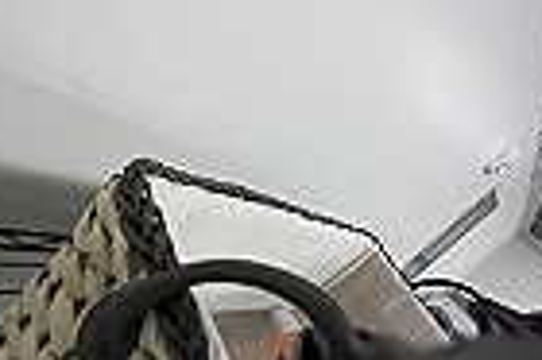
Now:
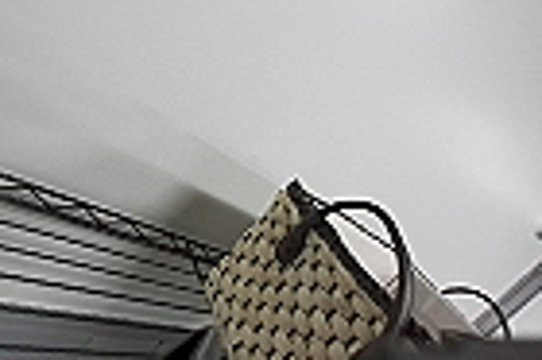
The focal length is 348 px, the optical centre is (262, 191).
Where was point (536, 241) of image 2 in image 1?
[482, 176]
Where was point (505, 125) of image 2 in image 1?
[467, 40]
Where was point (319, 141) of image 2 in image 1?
[197, 56]
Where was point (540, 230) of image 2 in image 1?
[488, 165]
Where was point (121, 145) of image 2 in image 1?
out of view
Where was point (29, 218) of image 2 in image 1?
out of view
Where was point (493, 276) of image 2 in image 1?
[437, 214]
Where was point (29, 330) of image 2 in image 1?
out of view
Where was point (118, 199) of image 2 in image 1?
out of view
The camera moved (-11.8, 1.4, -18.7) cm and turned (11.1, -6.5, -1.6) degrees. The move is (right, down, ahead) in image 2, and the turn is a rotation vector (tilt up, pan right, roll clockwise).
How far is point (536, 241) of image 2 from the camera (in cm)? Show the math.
Same point in image 1: (482, 176)
Lens distortion: small
Without the rotation = (482, 176) rotated by (-11.1, 6.5, 1.6) degrees = (545, 253)
Disparity in y = 253 - 241 = 12 px
Pixels from centre = 253 - 191 = 62 px
Depth = (focal length · move down - pixels from centre · move ahead) / disparity = (348 · 1.4 - 62 · (-18.7)) / 12 = (487.2 - (-1159.4)) / 12 = 1646.6 / 12 = 137.2 cm
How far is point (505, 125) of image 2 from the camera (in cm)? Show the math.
Same point in image 1: (467, 40)
Lens distortion: small
Without the rotation = (467, 40) rotated by (-11.1, 6.5, 1.6) degrees = (512, 113)
Disparity in y = 113 - 125 = -12 px
Pixels from centre = 113 - 191 = -78 px
Depth = (focal length · move down - pixels from centre · move ahead) / disparity = (348 · 1.4 - (-78) · (-18.7)) / (-12) = (487.2 - 1458.6) / (-12) = -971.4 / (-12) = 81.0 cm
